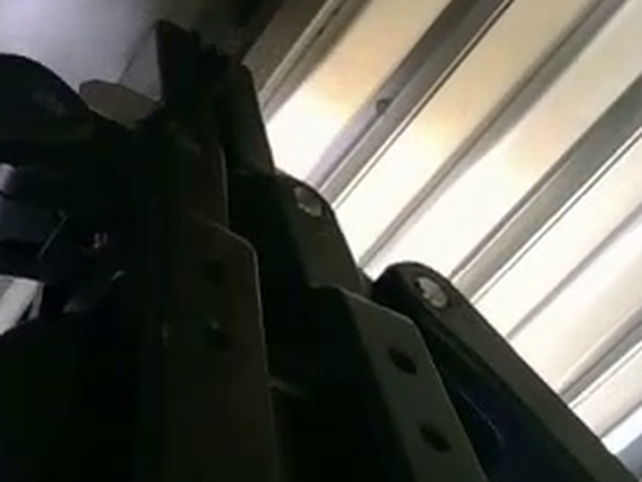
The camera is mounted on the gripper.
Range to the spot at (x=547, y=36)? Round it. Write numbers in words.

Seventeen centimetres

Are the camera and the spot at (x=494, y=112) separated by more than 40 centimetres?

No

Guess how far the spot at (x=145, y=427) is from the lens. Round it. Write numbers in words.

Seven centimetres

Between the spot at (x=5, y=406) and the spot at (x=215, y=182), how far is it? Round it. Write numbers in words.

Four centimetres

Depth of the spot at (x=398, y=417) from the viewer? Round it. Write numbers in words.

Nine centimetres

